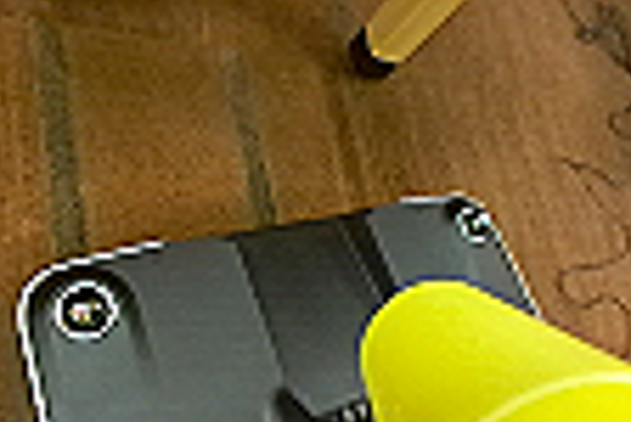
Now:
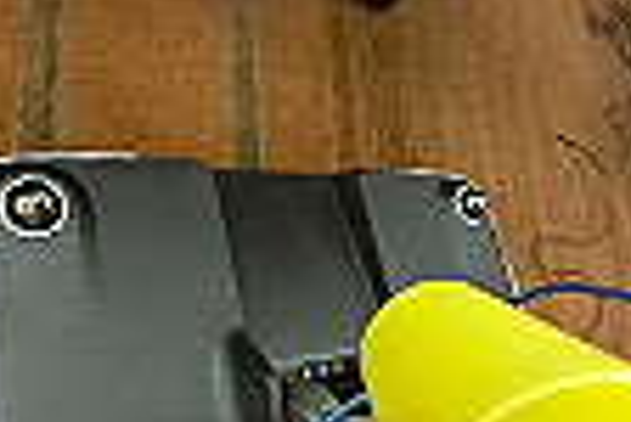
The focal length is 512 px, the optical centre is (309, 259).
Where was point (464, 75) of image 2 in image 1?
[466, 123]
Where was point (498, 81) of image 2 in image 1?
[499, 119]
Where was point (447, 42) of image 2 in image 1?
[444, 92]
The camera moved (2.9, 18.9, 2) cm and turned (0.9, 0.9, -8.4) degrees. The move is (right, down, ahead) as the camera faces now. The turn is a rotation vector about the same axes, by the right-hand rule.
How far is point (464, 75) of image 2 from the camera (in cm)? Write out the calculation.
In image 1: (466, 123)
Lens distortion: small
With the camera's turn undone = (466, 123) rotated by (-0.9, -0.9, 8.4) degrees = (474, 156)
Parallax in y = 156 − 75 = 81 px
Pixels from centre = 156 − 259 = -103 px
Depth = (focal length × move down − pixels from centre × move ahead) ÷ parallax = (512 × 18.9 − (-103) × 2) ÷ 81 = (9676.8 − (-206)) ÷ 81 = 9882.8 ÷ 81 = 122.0 cm
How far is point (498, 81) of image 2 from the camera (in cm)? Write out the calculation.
In image 1: (499, 119)
Lens distortion: small
With the camera's turn undone = (499, 119) rotated by (-0.9, -0.9, 8.4) degrees = (507, 157)
Parallax in y = 157 − 81 = 76 px
Pixels from centre = 157 − 259 = -102 px
Depth = (focal length × move down − pixels from centre × move ahead) ÷ parallax = (512 × 18.9 − (-102) × 2) ÷ 76 = (9676.8 − (-204)) ÷ 76 = 9880.8 ÷ 76 = 130.0 cm
